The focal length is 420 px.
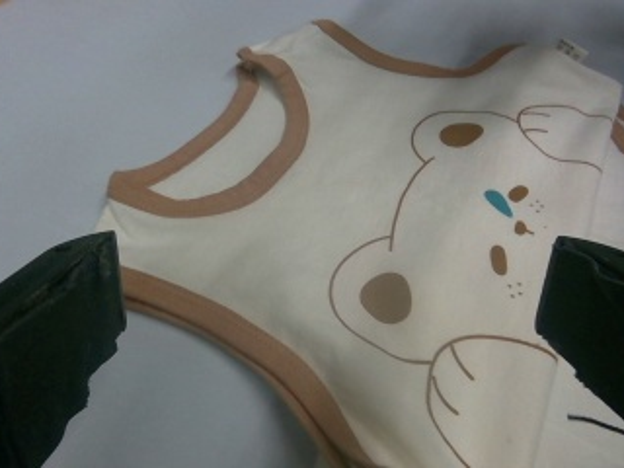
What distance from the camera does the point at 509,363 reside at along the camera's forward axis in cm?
16.5

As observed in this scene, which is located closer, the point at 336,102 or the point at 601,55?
the point at 336,102

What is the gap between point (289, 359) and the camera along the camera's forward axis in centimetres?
15.9

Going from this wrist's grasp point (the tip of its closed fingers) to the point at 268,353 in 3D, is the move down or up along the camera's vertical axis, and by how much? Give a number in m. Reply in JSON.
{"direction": "down", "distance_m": 0.038}

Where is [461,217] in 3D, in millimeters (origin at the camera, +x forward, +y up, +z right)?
(200, 8, 69)

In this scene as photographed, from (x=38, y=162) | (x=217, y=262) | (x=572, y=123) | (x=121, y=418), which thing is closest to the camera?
(x=121, y=418)

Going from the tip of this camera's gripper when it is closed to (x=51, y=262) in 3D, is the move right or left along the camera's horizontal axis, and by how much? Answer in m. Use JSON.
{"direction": "left", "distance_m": 0.051}

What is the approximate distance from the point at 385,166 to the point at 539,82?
0.122 m

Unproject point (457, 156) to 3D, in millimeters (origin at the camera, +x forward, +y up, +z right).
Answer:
(225, 40, 76)

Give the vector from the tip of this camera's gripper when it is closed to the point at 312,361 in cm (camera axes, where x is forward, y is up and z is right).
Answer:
(4.9, -4.1, -0.4)

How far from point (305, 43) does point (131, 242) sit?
17.3 centimetres

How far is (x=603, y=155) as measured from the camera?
0.755ft

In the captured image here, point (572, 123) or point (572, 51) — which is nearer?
point (572, 123)

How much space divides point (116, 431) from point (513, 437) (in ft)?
0.466

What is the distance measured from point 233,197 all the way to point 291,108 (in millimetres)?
71

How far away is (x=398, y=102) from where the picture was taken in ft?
0.819

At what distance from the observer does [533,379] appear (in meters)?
0.162

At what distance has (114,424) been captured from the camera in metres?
0.147

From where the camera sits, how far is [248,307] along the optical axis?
17.4 cm

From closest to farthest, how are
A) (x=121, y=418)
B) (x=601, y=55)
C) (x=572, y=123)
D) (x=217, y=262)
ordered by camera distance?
(x=121, y=418) → (x=217, y=262) → (x=572, y=123) → (x=601, y=55)

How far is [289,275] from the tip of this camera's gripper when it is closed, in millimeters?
71

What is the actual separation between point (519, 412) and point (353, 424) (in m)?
0.062

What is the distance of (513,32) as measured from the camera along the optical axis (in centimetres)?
30.0

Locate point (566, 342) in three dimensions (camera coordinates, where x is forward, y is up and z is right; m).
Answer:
(0.083, -0.021, 0.049)

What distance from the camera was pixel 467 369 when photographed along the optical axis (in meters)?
0.163

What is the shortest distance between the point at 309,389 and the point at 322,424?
13 millimetres

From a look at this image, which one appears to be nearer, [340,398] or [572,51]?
[340,398]
